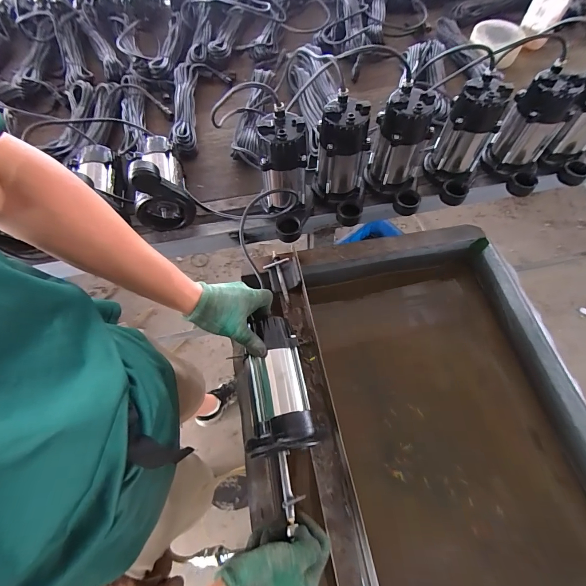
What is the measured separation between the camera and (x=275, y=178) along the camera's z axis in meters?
0.615

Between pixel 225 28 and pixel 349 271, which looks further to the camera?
pixel 225 28

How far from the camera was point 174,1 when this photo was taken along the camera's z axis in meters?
1.033

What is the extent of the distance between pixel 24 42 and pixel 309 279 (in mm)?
1145

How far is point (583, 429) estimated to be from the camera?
542mm

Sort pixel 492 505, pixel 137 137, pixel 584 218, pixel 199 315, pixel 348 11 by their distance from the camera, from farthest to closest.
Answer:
pixel 584 218, pixel 348 11, pixel 137 137, pixel 492 505, pixel 199 315

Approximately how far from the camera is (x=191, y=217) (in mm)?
699

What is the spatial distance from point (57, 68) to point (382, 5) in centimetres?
101.0

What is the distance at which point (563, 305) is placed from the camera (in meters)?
1.432

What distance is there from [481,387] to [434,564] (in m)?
0.361

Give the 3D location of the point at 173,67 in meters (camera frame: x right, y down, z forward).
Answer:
(-0.341, -0.644, 0.909)

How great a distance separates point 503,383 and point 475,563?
349mm

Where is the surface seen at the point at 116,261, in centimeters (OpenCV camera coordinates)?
(-20.8, -3.7, 37.6)

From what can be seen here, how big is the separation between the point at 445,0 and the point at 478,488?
1440 millimetres

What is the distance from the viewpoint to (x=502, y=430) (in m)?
0.679

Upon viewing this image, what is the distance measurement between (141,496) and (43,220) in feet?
1.099

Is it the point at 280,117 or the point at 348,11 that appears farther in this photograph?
the point at 348,11

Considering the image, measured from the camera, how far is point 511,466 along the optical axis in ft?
2.154

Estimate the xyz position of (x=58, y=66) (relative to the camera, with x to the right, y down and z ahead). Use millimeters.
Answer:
(-703, -679, 954)

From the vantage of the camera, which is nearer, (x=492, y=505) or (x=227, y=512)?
(x=492, y=505)

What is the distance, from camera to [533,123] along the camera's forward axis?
64.4 centimetres

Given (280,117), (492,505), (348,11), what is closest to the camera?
(280,117)

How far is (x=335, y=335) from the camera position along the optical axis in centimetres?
88.8
